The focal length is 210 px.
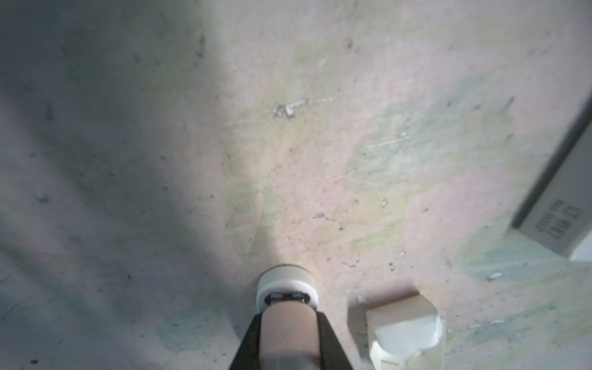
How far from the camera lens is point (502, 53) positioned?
2.06 inches

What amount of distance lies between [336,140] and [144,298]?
10.7cm

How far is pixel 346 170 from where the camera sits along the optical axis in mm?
68

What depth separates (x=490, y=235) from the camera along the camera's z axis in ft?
0.273

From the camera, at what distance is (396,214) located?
77mm

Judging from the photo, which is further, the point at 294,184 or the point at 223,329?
the point at 223,329

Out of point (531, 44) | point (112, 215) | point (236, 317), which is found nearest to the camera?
point (531, 44)

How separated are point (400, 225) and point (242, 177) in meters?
0.061

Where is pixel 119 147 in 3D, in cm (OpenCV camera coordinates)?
(-5.0, -1.5, 6.2)

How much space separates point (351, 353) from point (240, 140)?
0.136 m

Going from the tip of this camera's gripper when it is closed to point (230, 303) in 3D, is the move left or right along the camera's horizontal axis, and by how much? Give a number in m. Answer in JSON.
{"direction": "left", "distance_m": 0.027}

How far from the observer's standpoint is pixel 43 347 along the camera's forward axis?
118mm

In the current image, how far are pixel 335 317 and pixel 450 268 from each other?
2.30 inches

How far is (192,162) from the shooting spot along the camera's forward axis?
65mm

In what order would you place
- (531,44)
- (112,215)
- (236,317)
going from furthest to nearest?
1. (236,317)
2. (112,215)
3. (531,44)

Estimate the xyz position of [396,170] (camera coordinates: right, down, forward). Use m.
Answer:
(0.035, -0.009, 0.068)

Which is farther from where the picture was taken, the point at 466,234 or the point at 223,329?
the point at 223,329

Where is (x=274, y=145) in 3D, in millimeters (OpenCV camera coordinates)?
(-4, -16, 63)

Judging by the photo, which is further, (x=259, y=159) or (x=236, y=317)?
(x=236, y=317)

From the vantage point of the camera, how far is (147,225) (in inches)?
3.00

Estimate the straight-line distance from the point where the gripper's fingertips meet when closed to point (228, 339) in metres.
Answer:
0.046

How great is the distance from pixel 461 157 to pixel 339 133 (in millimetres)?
41

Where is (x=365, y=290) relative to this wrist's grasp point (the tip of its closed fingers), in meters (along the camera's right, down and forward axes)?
(0.037, -0.011, 0.005)

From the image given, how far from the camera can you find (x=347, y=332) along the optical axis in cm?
11.7

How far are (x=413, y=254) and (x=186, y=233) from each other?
92mm

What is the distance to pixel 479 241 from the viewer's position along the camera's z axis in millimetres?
85

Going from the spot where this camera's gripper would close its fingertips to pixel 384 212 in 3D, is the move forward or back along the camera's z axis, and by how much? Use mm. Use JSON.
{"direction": "back", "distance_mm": 18}
